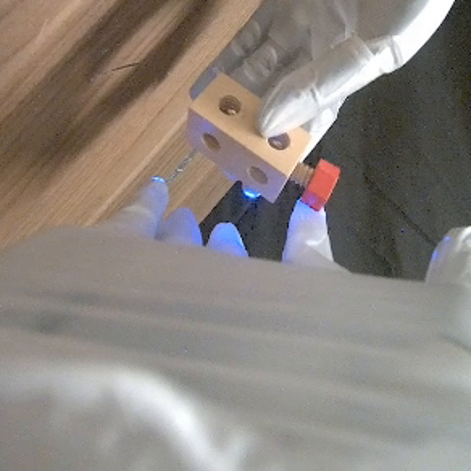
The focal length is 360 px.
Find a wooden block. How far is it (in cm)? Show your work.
Location: (271, 160)
Opposite edges: (194, 102), (290, 170)
Size in the image = √((290 - 194)² + (170 - 102)²) = 118 px
Actual size ≈ 6.0 cm
Distance = focal length × actual size / size in the image = 360 × 6.0 / 118 = 18.3 cm
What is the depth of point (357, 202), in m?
0.710
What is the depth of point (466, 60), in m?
0.755
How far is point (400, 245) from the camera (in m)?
0.697
